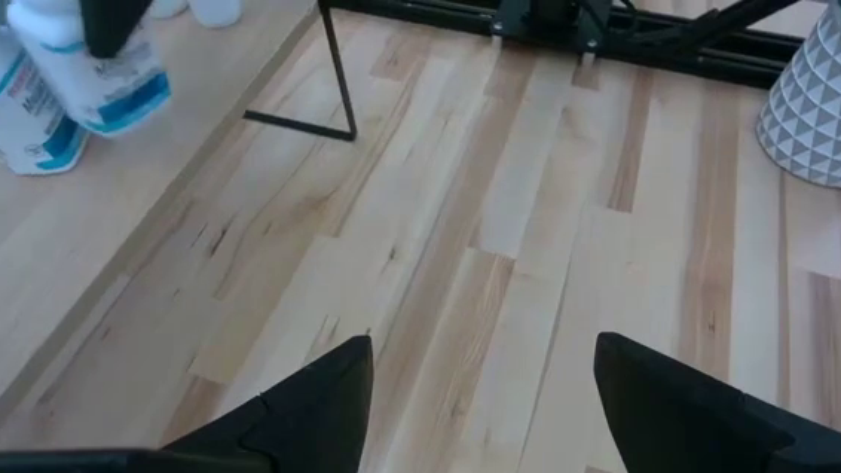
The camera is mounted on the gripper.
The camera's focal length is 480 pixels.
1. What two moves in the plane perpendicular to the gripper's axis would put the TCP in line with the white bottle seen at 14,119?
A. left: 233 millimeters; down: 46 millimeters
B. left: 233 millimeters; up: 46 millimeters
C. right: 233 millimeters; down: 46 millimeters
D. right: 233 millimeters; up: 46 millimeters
B
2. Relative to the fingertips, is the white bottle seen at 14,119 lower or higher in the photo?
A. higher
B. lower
A
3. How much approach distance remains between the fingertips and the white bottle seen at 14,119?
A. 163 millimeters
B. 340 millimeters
A
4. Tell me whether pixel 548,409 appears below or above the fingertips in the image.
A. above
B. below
B
